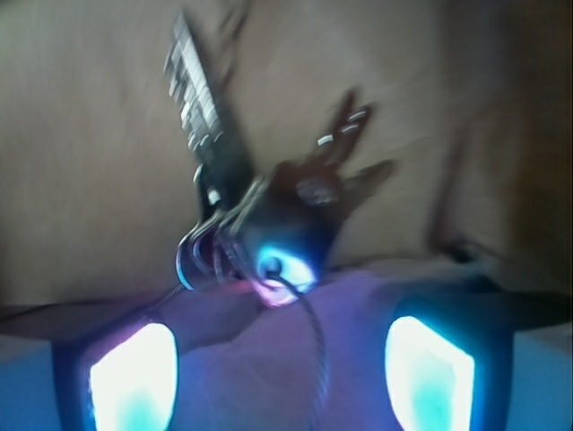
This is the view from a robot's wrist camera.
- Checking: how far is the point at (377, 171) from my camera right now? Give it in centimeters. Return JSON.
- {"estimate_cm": 7.7}
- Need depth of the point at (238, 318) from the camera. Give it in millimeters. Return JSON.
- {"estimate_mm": 79}
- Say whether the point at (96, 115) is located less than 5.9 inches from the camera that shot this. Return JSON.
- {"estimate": true}
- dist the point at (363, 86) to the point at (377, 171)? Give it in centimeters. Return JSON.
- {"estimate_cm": 2.2}
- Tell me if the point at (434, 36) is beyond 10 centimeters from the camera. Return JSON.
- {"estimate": false}
